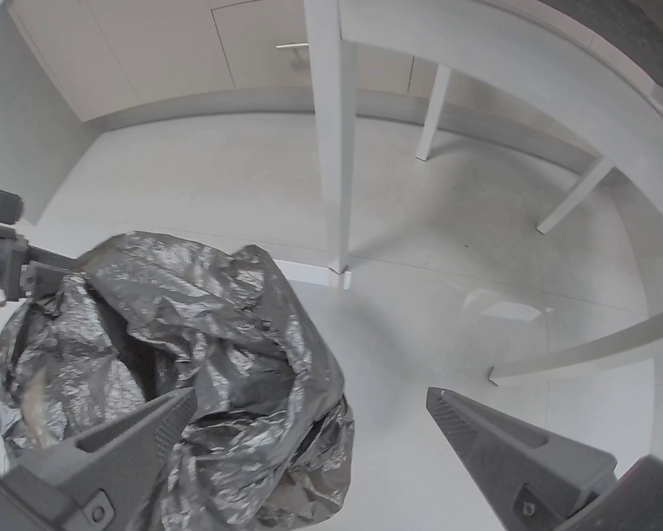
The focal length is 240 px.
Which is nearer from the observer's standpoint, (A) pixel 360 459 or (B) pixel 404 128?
(A) pixel 360 459

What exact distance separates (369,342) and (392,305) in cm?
7.4

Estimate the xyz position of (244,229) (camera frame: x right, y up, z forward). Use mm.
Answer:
(-178, 76, 476)

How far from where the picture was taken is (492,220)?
48.2 centimetres

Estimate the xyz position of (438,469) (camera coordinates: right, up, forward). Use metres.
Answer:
(0.173, -0.310, 0.291)

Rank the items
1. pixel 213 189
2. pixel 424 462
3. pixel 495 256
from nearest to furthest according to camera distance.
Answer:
pixel 424 462
pixel 495 256
pixel 213 189

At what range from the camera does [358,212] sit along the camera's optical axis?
19.32 inches

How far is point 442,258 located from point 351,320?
211 mm

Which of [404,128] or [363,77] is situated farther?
[404,128]

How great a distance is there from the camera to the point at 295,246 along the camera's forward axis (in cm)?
45.6

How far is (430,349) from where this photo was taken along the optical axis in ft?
1.223

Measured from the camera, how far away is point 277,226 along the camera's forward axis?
477mm

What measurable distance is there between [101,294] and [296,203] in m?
0.409

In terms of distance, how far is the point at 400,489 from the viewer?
0.279 metres

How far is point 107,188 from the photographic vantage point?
563mm

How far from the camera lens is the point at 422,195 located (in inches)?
20.01

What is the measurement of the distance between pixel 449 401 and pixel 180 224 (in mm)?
579

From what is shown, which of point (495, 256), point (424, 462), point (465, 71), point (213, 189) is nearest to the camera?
point (465, 71)

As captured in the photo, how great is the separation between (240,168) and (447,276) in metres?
0.524

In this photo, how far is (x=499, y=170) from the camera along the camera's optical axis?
0.553 metres

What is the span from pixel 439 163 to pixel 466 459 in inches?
24.60

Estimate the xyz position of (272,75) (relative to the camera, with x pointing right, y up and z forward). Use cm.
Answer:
(-14.1, 48.4, 51.4)
